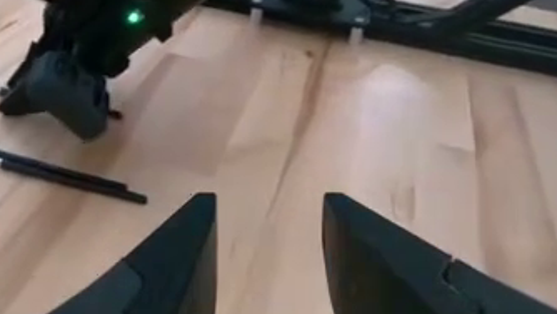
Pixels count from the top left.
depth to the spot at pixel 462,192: 15.4 in.
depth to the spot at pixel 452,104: 19.0 in.
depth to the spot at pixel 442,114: 18.5 in.
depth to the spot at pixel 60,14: 13.6 in.
